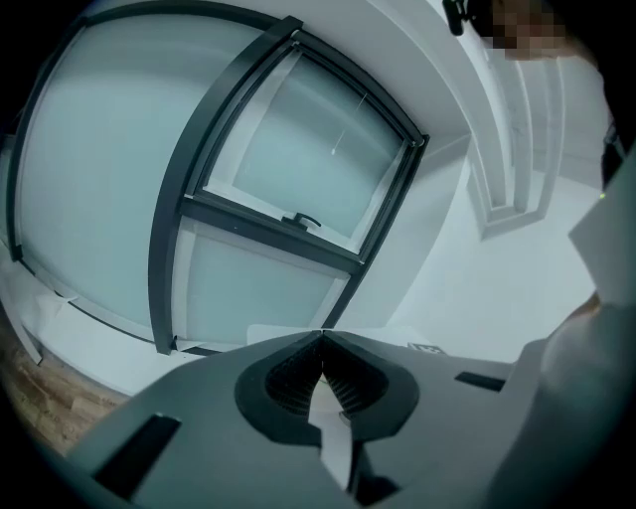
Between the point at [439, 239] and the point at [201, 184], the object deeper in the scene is the point at [439, 239].
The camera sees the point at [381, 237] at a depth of 74.3 cm.
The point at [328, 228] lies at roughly 70.3 cm from the camera.
